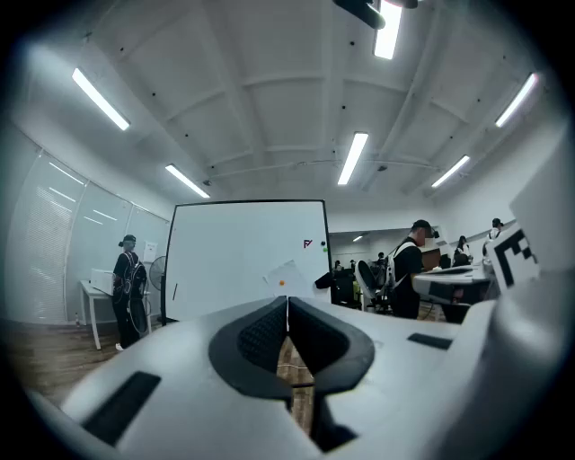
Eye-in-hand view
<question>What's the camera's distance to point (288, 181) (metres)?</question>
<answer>Close to 4.32 meters.</answer>
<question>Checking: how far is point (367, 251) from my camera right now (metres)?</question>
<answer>Approximately 4.60 meters.</answer>
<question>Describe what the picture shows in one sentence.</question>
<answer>A fisheye view over a gripper's closed jaws shows a bright room with a large whiteboard, rows of ceiling lights and several people standing around.</answer>
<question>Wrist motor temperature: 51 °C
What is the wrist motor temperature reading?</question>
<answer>51 °C</answer>
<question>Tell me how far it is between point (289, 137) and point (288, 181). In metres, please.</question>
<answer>~1.67 meters</answer>
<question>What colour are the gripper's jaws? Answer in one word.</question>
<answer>Black</answer>
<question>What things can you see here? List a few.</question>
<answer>Whiteboard, people, ceiling lights, desk, fan, gripper jaws</answer>
